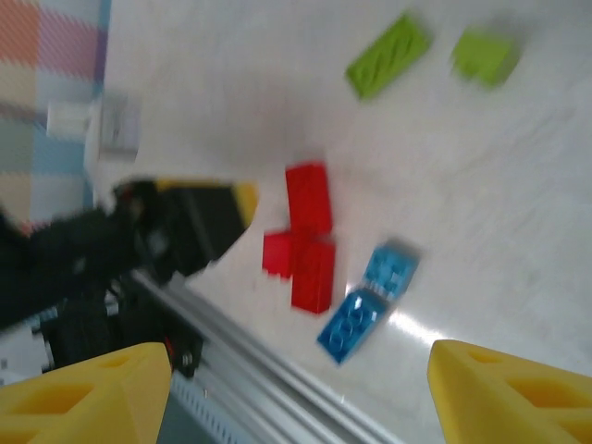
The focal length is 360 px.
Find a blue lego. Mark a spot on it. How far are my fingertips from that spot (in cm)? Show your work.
Where the fingertips would meet: pixel (297, 360), depth ~ 9.3 cm
Blue lego: pixel (363, 309), depth ~ 30.0 cm
Ahead = object depth - fingertip depth = 30.0 - 9.3 = 20.7 cm
Right of the fingertips ~ 5.8 cm
Down from the fingertips ~ 3.6 cm
Distance = sqrt(ahead**2 + right**2 + down**2) = sqrt(20.7**2 + 5.8**2 + 3.6**2) = 21.8 cm
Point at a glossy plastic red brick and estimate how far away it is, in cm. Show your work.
Position in the image: (307, 182)
Edge pixels: (305, 164), (312, 233)
Span in the image = sqrt((312 - 305)**2 + (233 - 164)**2) = 69 px
Actual span ~ 6.2 cm
Distance = focal length * actual span / span in the image = 360 * 6.2 / 69 = 32.3 cm
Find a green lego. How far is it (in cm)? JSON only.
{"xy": [403, 43], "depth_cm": 27.5}
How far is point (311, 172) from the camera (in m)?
0.321
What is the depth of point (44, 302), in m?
0.227
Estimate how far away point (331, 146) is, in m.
0.331
